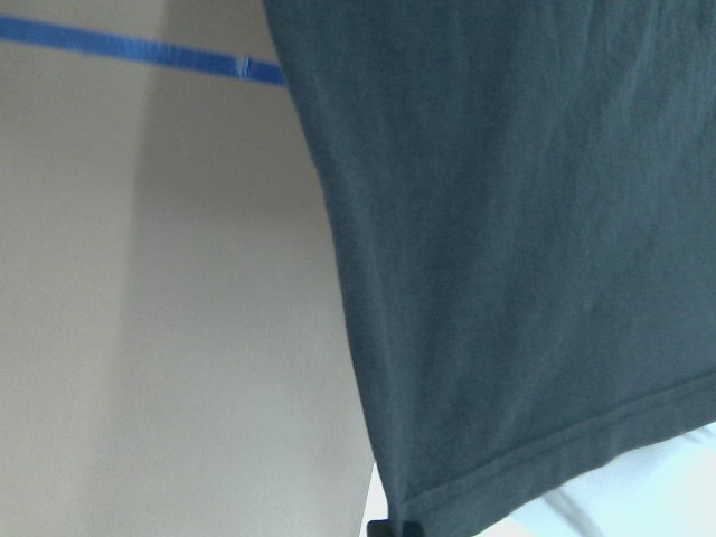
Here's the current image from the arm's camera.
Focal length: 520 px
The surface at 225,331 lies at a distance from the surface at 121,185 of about 10 cm.
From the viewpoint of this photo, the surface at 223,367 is 31 cm away.
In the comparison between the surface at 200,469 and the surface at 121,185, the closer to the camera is the surface at 121,185.
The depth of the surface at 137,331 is 29 cm.
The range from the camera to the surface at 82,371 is 28 cm.
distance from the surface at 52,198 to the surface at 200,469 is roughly 19 cm
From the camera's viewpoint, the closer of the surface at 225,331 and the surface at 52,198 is the surface at 52,198.
